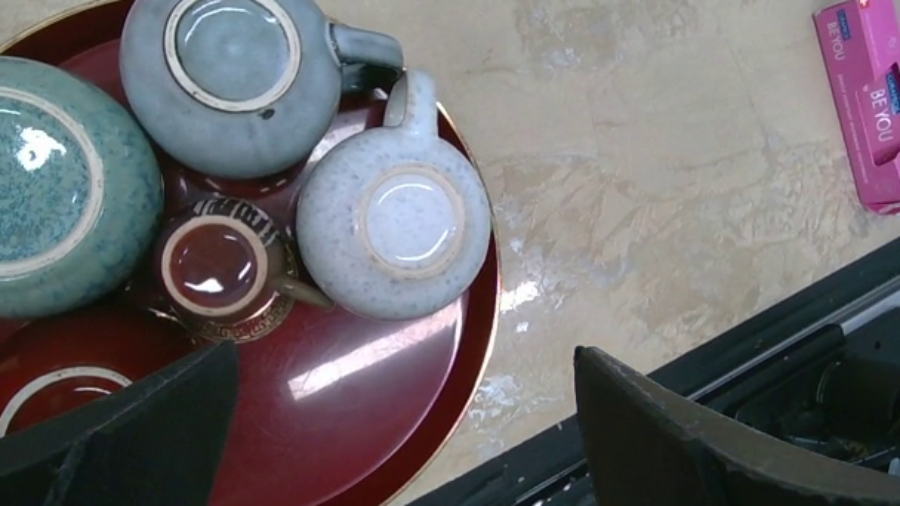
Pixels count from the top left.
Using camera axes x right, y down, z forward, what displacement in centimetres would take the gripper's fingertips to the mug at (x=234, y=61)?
(-7.5, -10.7, 8.8)

